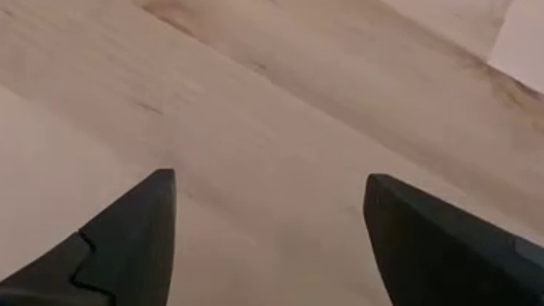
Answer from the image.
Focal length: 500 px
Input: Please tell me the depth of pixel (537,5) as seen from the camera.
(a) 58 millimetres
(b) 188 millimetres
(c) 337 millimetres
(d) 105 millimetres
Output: b
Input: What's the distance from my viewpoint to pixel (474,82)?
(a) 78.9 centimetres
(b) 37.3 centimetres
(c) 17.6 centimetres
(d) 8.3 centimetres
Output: c
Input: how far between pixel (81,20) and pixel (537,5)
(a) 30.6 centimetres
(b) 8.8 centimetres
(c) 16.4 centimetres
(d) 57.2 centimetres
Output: c
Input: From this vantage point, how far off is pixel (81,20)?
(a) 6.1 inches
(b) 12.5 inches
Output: a
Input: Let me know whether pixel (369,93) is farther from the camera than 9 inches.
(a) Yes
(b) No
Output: b
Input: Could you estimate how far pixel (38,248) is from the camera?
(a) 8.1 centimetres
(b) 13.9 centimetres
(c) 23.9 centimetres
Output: b
